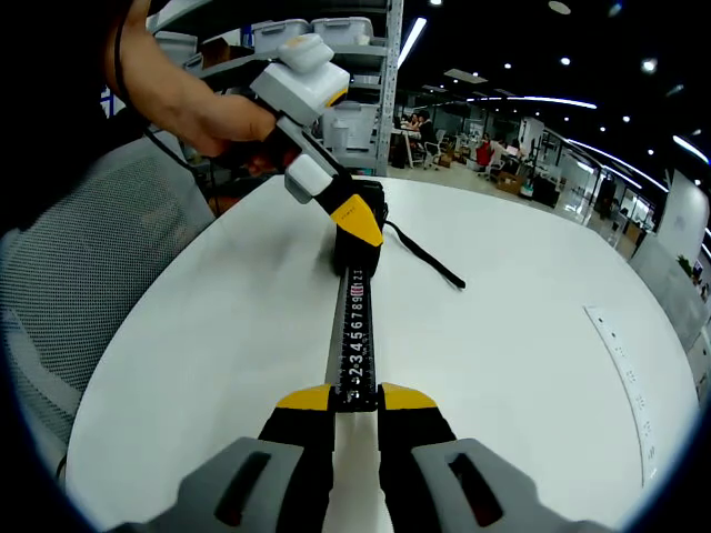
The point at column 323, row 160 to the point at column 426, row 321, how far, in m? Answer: Just about 0.164 m.
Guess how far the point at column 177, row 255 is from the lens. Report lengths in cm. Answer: That's 27.7 cm.
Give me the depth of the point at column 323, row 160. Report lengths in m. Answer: 0.172 m from the camera.
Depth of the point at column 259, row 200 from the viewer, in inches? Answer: Close to 16.1 in.
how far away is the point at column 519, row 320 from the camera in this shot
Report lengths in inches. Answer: The point at column 519, row 320 sits about 8.2 in away.
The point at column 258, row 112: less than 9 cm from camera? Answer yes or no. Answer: No
